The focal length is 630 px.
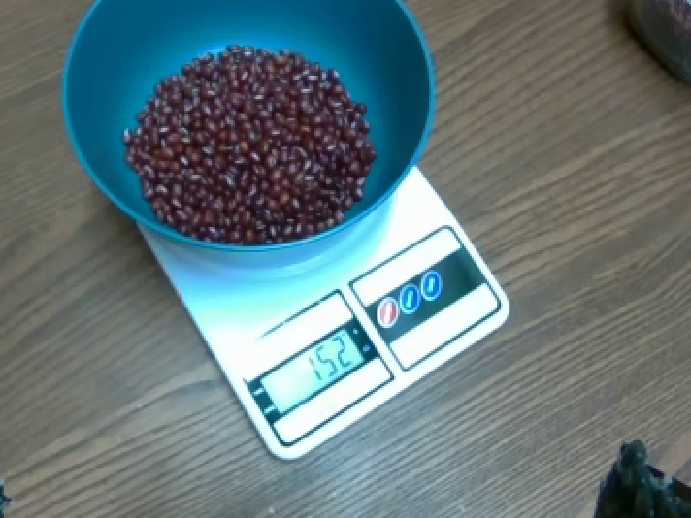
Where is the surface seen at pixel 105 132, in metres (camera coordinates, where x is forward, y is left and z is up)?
(0.303, 0.118, 0.062)

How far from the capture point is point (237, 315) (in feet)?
1.075

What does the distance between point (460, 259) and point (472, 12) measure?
0.626 feet

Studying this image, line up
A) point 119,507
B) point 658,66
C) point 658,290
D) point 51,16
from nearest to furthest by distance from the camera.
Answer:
1. point 119,507
2. point 658,290
3. point 51,16
4. point 658,66

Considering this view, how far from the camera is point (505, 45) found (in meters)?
0.432

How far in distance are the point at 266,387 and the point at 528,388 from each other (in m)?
0.145

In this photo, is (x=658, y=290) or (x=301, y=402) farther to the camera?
(x=658, y=290)

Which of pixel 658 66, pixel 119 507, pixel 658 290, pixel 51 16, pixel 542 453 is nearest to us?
pixel 119 507

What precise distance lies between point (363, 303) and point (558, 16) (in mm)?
258

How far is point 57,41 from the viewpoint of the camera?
1.313 feet

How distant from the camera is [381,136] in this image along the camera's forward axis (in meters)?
0.338

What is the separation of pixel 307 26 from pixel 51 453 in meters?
0.265

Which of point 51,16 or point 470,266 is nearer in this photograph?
point 470,266

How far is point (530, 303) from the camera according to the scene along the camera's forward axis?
0.370 meters

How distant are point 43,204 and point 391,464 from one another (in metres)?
0.247

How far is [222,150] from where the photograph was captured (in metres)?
0.318

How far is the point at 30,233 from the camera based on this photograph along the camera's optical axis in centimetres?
35.4

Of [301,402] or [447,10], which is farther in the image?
[447,10]

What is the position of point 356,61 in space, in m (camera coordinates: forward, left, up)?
(0.345, -0.005, 0.108)

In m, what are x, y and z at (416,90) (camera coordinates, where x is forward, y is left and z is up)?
(0.307, -0.034, 0.081)

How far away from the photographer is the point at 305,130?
0.330 metres

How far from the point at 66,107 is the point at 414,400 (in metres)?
0.226

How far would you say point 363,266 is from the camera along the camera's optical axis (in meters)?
0.343
